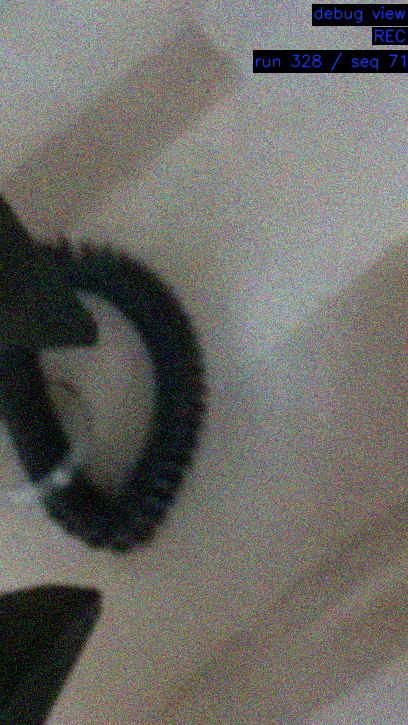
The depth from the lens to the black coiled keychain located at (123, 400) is 4.9 inches.
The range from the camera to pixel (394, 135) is 5.0 inches.
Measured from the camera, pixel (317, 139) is 5.1 inches away.
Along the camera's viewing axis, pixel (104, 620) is 4.6 inches out.
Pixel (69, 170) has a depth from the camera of 5.3 inches.
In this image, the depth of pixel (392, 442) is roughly 4.6 inches.
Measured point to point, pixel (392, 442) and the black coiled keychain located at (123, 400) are 1.9 inches apart.
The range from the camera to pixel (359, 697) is 4.3 inches.
